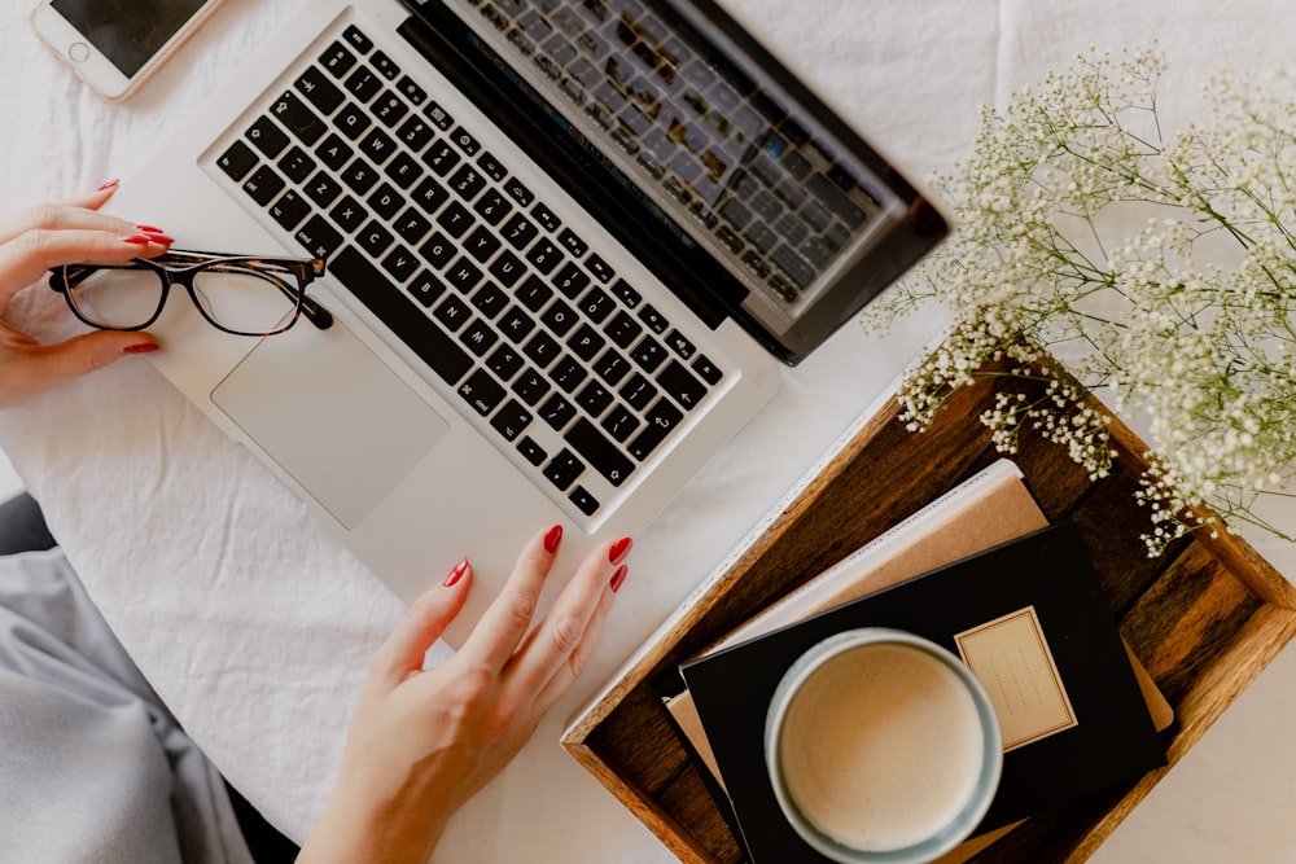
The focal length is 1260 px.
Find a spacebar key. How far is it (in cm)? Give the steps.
Position in the image: (401, 315)
Edge pixels: (337, 255), (464, 375)
Size in pixels = √((464 − 337)² + (375 − 255)²) = 175 px
True size ≈ 8.9 cm
Distance = focal length × true size ÷ size in pixels = 1260 × 8.9 ÷ 175 = 64.1 cm
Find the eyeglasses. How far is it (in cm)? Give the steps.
Position in the image: (205, 285)
Edge pixels: (49, 285), (332, 316)
Size in pixels = √((332 − 49)² + (316 − 285)²) = 285 px
True size ≈ 14.6 cm
Distance = focal length × true size ÷ size in pixels = 1260 × 14.6 ÷ 285 = 64.5 cm
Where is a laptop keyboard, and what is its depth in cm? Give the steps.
Position in the image: (469, 270)
Edge pixels: (283, 95), (660, 448)
Size in pixels = √((660 − 283)² + (448 − 95)²) = 516 px
True size ≈ 26.4 cm
Distance = focal length × true size ÷ size in pixels = 1260 × 26.4 ÷ 516 = 64.5 cm
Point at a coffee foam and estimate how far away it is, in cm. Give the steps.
Position in the image: (880, 746)
Edge pixels: (839, 842), (924, 653)
Size in pixels = √((924 − 839)² + (842 − 653)²) = 207 px
True size ≈ 9.2 cm
Distance = focal length × true size ÷ size in pixels = 1260 × 9.2 ÷ 207 = 56.0 cm
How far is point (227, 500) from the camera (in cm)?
68.8
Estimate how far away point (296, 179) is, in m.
0.649
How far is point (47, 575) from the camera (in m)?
0.748
